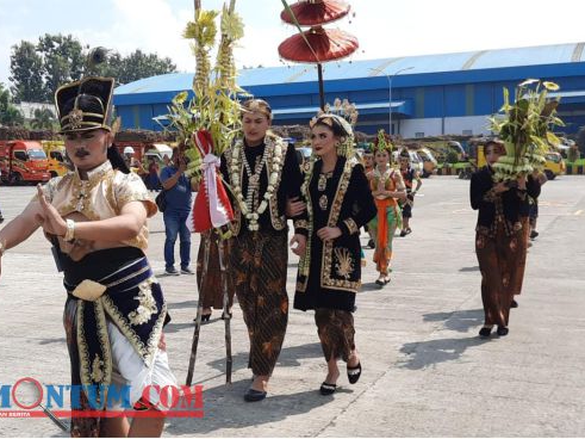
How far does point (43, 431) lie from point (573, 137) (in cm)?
5424

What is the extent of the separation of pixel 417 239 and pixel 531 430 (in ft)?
34.2

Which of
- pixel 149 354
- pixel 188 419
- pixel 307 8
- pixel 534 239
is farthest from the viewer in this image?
pixel 534 239

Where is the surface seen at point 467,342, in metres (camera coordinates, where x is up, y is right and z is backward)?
(-1.10, 1.56, -6.62)

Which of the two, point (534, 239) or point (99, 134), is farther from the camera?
point (534, 239)

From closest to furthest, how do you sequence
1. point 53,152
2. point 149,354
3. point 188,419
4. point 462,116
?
point 149,354 < point 188,419 < point 53,152 < point 462,116

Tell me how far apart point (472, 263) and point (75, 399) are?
351 inches

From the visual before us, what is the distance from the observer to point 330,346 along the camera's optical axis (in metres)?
5.28

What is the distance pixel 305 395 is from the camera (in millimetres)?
5200

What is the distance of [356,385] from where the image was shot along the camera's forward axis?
5.40m

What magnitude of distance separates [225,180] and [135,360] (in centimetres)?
242

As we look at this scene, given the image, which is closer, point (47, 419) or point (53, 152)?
point (47, 419)

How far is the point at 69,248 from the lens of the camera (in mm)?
3306

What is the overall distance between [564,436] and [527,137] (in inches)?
125

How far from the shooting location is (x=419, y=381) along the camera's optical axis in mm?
5466

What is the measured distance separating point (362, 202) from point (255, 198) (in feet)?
2.53

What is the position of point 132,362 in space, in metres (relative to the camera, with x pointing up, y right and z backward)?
(-0.62, -0.70, -3.24)

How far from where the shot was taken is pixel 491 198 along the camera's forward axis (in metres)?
6.84

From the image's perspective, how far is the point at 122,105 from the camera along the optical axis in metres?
72.5

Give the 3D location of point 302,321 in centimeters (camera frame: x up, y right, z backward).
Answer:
(-103, 10, -753)

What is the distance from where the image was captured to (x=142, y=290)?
3324mm

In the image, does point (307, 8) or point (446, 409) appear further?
point (307, 8)

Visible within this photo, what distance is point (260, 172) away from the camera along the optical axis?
5.35 meters
